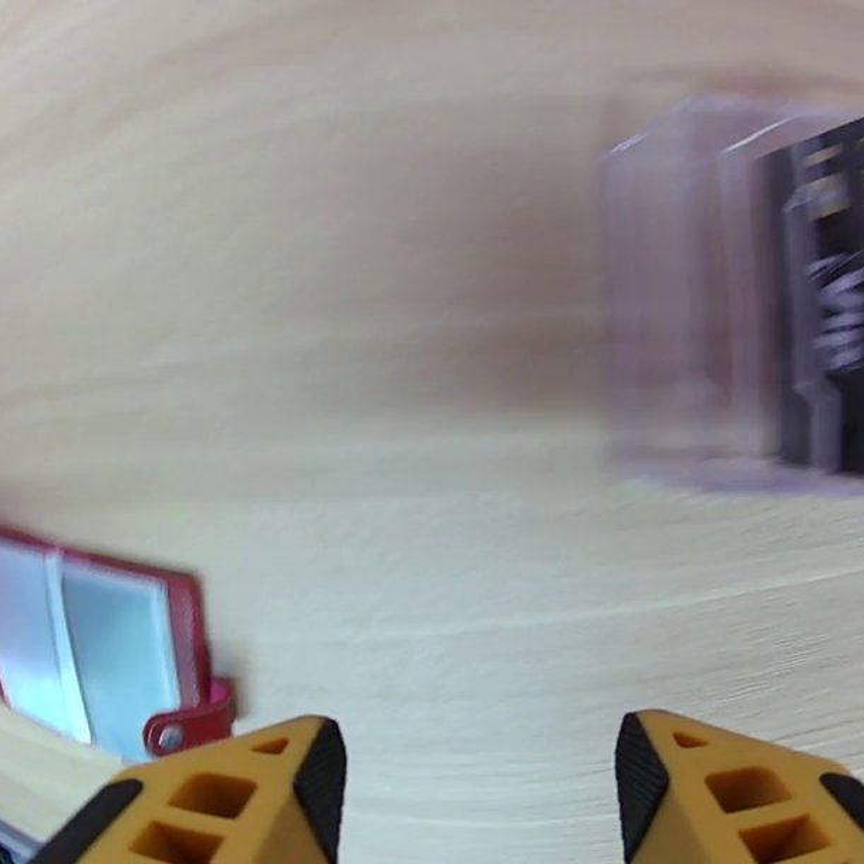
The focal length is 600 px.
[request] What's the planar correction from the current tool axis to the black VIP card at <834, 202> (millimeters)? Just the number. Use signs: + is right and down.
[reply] [95, -84]
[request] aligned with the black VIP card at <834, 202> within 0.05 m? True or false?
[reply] False
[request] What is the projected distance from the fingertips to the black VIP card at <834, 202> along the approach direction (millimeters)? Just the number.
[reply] 87
